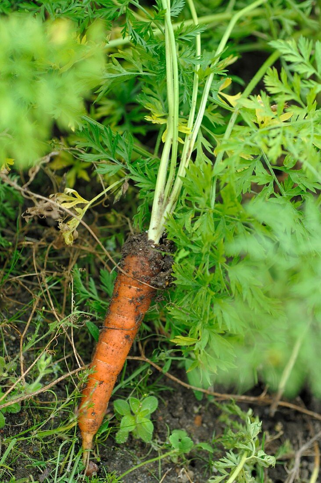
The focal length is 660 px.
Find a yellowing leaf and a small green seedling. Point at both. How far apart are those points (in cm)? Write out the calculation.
Yellowing leaf: at (271, 118), depth ≈ 46.3 cm
Small green seedling: at (135, 418), depth ≈ 48.2 cm
Difference across the image ≈ 23.7 cm
Depth difference = 48.2 − 46.3 = 1.9 cm
Distance = √(difference across the image² + depth difference²) = √(23.7² + 1.9²) = 23.8 cm
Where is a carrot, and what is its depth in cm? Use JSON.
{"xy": [118, 332], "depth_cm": 47.8}
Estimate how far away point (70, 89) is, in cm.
43.6
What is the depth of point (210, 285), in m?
0.444
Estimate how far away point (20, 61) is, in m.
0.423
